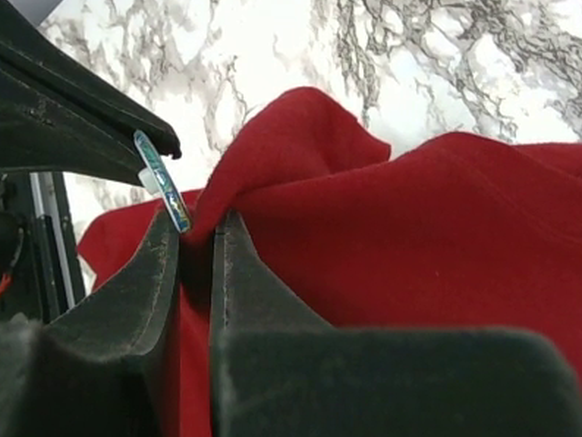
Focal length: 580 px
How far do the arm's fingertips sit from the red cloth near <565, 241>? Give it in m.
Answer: 0.135 m.
